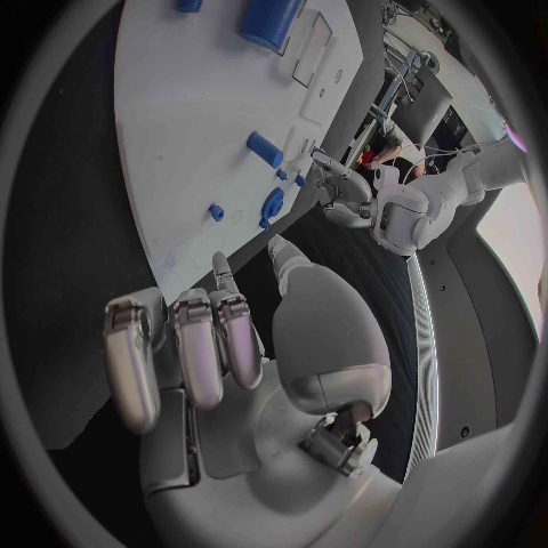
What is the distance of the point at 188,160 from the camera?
0.319 feet

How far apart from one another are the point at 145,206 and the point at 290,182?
0.300 metres

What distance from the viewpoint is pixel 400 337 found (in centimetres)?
95.4

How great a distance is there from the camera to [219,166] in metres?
0.128

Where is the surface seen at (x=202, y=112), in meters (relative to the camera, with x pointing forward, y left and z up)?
(0.080, 0.048, 0.093)

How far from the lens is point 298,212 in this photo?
23.16 inches

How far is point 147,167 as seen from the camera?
0.073 m

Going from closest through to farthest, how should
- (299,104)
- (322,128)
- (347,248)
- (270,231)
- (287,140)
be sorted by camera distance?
(299,104)
(287,140)
(322,128)
(270,231)
(347,248)

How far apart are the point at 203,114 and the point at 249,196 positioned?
0.136 metres

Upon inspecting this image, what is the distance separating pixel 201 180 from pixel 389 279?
5.832ft

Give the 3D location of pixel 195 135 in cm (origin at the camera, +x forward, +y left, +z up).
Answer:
(8.8, 5.5, 8.3)

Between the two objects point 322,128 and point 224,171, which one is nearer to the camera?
point 224,171

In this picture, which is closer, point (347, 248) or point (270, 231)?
point (270, 231)

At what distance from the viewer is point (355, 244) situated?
1315mm

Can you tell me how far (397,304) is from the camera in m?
1.163

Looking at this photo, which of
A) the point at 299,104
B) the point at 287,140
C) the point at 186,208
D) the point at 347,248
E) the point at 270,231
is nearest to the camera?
the point at 186,208

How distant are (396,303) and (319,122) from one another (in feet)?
5.014

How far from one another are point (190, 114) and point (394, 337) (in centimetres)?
141.2

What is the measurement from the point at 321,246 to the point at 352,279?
0.304m

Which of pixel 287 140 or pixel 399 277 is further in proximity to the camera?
pixel 399 277

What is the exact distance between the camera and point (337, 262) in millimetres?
1061

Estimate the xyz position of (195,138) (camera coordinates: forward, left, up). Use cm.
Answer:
(9.0, 5.6, 8.1)

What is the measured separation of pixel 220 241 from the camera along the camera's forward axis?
243 mm
